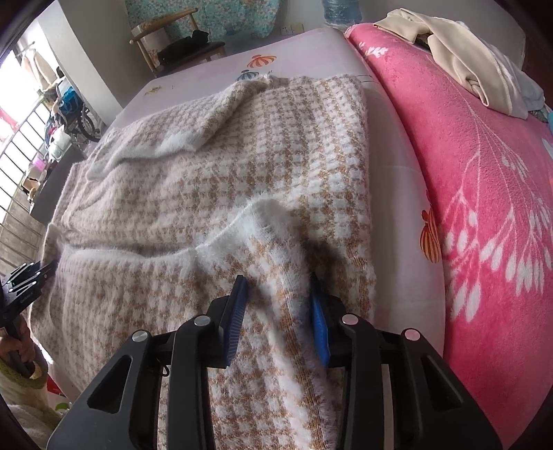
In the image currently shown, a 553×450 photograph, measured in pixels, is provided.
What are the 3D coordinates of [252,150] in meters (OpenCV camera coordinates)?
(-0.017, -0.062, 0.160)

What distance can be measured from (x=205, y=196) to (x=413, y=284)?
6.01 inches

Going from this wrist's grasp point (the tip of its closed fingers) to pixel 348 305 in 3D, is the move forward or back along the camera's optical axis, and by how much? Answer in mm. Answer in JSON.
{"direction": "back", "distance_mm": 29}

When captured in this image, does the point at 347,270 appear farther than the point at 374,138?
No

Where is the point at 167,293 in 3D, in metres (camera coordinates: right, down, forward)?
(-0.073, 0.044, 0.127)

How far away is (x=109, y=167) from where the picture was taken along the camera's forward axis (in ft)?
0.614

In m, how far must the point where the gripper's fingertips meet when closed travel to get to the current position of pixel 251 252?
0.032

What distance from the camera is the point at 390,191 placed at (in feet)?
0.430

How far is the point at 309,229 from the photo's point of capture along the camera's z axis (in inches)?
4.42

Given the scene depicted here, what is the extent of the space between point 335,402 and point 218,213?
13.6cm

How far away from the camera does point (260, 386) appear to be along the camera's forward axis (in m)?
0.100

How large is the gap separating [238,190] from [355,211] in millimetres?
81

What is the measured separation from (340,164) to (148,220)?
0.149 metres

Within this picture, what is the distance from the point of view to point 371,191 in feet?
0.436

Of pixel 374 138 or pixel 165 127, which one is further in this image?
pixel 165 127

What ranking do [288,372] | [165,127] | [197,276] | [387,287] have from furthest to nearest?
1. [165,127]
2. [197,276]
3. [387,287]
4. [288,372]

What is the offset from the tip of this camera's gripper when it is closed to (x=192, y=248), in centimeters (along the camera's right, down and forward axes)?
(-5.4, -2.4, 0.2)

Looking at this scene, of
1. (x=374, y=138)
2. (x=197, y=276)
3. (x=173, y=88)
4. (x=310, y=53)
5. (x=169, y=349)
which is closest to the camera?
(x=169, y=349)

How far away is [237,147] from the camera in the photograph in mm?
166

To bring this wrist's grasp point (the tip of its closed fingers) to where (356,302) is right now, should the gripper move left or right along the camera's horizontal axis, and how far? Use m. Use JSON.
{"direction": "right", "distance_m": 0.042}

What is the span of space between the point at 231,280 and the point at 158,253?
0.063 meters

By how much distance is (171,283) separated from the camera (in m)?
0.128

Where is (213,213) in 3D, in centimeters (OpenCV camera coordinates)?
(-4.3, -1.1, 14.5)

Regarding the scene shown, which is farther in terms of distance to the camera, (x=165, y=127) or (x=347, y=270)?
(x=165, y=127)

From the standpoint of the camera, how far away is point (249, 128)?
17.4 centimetres

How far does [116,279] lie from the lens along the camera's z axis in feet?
0.429

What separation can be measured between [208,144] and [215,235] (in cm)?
9.5
